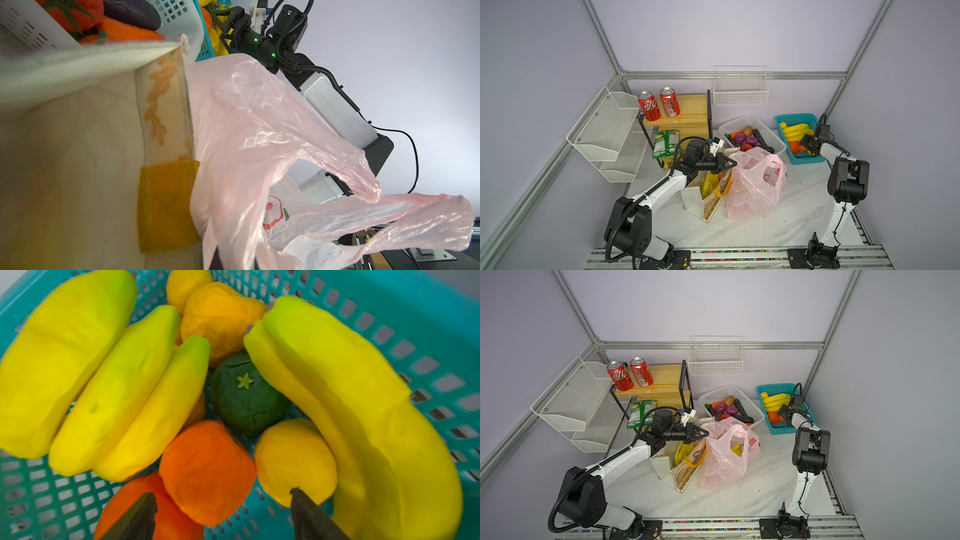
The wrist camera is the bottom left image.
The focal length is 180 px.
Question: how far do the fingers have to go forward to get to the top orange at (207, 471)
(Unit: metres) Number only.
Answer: 0.020

